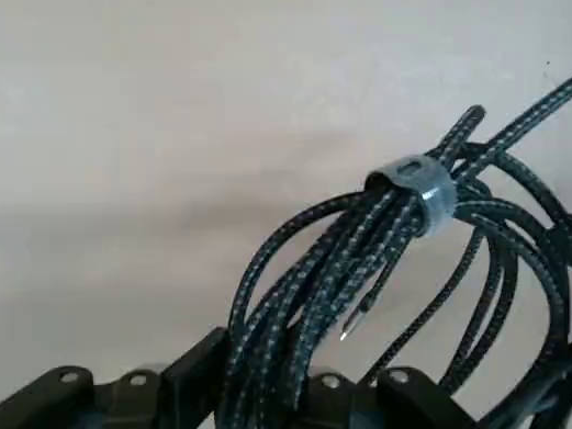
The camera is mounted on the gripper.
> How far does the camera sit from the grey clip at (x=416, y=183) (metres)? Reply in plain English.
In this image, the depth of the grey clip at (x=416, y=183) is roughly 0.121m.
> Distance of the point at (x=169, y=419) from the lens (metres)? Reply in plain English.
Judging by eye, the point at (x=169, y=419) is 0.085m from the camera.
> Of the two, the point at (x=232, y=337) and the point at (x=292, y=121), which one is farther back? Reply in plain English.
When the point at (x=232, y=337) and the point at (x=292, y=121) are compared by camera distance, the farther is the point at (x=292, y=121).
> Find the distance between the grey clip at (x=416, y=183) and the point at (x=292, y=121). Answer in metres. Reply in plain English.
The estimated distance from the point at (x=292, y=121) to the grey clip at (x=416, y=183) is 0.201m.
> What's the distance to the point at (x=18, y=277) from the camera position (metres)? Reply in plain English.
From where the picture was taken, the point at (x=18, y=277) is about 0.294m away.
